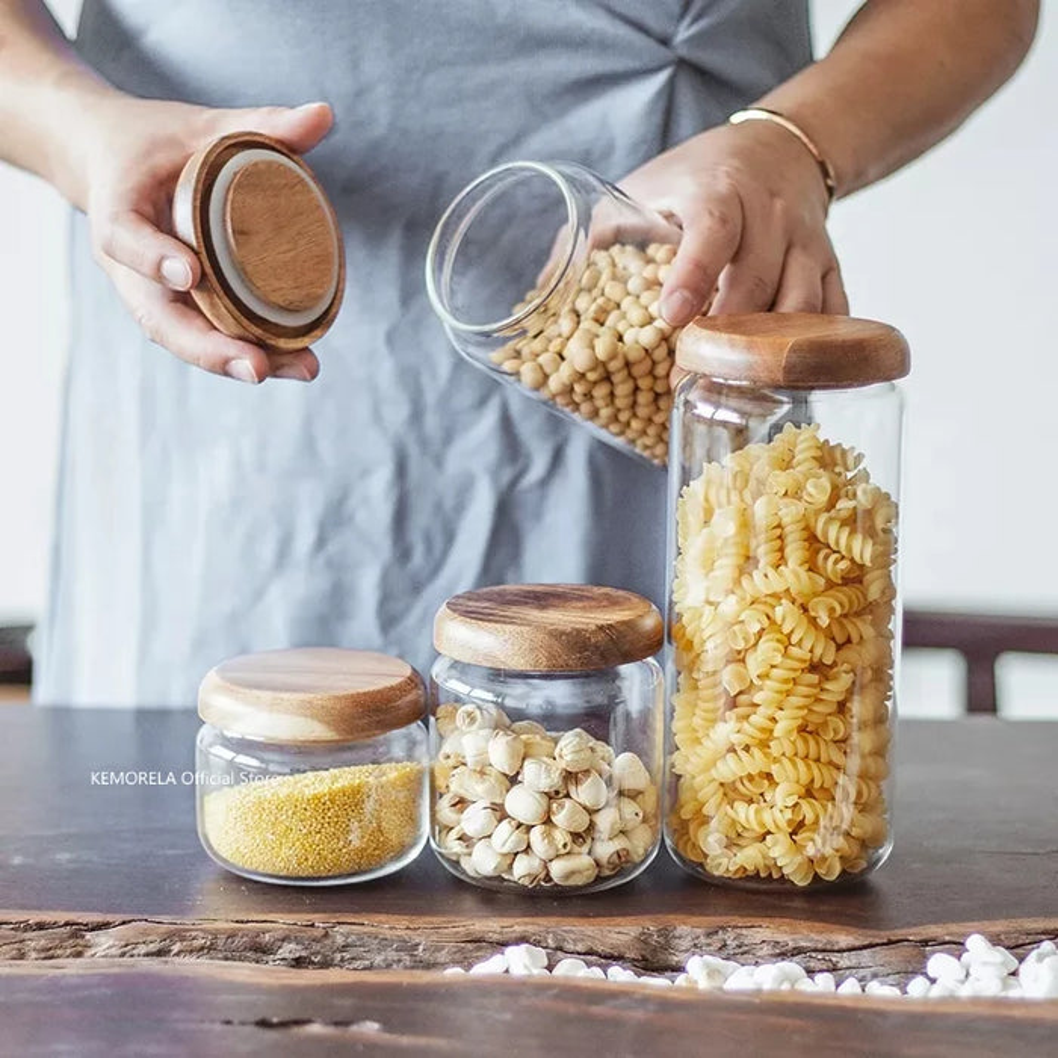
The true width of the glass jar @ (783, 596) is 9.3 centimetres.
The span of the glass jar @ (783, 596) along its longest direction is 23.3 centimetres.
In the real world, the longest dimension of the jar lid in hand @ (260, 241) is about 9.9 centimetres.
Along its longest axis, the wooden lid @ (549, 626) measures 9.4 centimetres.
